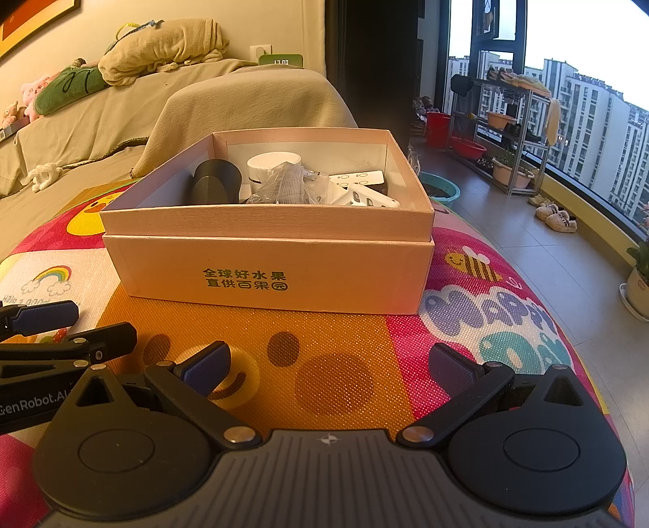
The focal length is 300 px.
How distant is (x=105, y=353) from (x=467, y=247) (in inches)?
10.43

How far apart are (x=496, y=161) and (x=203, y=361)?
2264 mm

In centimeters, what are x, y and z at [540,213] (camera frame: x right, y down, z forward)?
(127.4, -35.9, 147.6)

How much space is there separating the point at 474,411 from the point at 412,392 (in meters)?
0.08

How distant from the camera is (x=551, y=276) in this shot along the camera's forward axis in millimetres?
1085

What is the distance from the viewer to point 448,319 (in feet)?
0.57

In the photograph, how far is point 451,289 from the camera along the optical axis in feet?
0.63

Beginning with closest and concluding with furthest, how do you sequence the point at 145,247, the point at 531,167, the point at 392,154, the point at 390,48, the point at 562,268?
the point at 145,247 → the point at 392,154 → the point at 390,48 → the point at 562,268 → the point at 531,167

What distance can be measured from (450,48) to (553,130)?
6.289ft

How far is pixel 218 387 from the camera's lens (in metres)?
0.14

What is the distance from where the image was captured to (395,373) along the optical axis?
144mm

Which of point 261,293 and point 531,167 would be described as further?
point 531,167

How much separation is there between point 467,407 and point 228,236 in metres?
0.13

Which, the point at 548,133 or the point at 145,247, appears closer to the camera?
the point at 145,247

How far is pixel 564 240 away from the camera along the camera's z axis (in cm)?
131.4

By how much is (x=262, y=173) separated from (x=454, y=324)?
0.681ft

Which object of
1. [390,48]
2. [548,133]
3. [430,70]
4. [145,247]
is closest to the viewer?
[145,247]

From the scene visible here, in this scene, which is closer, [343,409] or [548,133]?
[343,409]

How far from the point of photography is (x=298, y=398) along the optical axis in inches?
5.25

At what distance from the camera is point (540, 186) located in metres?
1.69

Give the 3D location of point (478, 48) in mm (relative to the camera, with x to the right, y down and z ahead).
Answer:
(1416, -2130, 2003)

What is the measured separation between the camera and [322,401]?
13.2 cm

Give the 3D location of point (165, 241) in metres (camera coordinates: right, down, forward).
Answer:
(-0.090, -0.018, 0.148)
